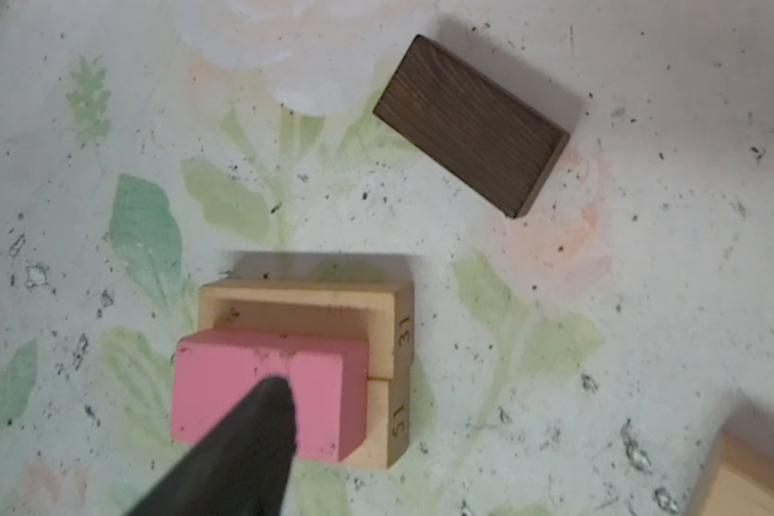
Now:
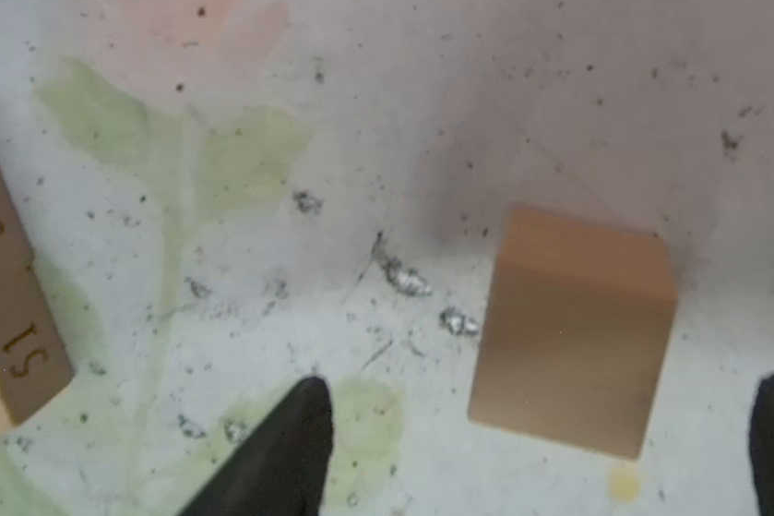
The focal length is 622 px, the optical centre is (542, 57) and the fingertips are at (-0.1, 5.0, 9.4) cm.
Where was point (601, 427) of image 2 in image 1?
out of view
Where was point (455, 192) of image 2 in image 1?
[684, 408]
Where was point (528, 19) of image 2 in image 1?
[754, 314]
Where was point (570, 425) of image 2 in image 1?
out of view
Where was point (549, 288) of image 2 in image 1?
[739, 497]
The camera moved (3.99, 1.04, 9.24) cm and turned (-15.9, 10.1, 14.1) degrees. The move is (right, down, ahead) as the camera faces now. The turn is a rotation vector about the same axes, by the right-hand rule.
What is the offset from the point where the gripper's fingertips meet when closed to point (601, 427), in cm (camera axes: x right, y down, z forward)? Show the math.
In image 1: out of view, so can't triangulate
Depth by eye ≈ 10.1 cm
Right of the camera ≈ 1.0 cm
Down from the camera ≈ 5.6 cm
Offset = (right, down, depth) − fingertips = (1.0, 5.6, 10.1) − (-0.1, 5.0, 9.4) = (1.1, 0.6, 0.7) cm
Between the fingers? yes
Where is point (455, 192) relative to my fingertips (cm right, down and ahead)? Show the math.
In image 1: (684, 408)
Lens distortion: small
With the camera's turn undone = (684, 408) rotated by (15.9, -10.1, -14.1) degrees = (615, 175)
Disparity in x = 615 − 455 = 160 px
Pixels from centre = 615 − 542 = 73 px
Depth = (focal length × move right − pixels from centre × move ahead) ÷ disparity = (622 × 3.99 − 73 × 9.24) ÷ 160 = (2481.78 − 674.52) ÷ 160 = 1807.26 ÷ 160 = 11.3 cm
Right of the camera = (x − centre x) × depth ÷ focal length = (455 − 542) × 11.3 ÷ 622 = -1.6 cm
Down from the camera = (y − centre y) × depth ÷ focal length = (192 − 57) × 11.3 ÷ 622 = 2.5 cm
Offset = (right, down, depth) − fingertips = (-1.6, 2.5, 11.3) − (-0.1, 5.0, 9.4) = (-1.5, -2.5, 1.9) cm
Between the fingers? no
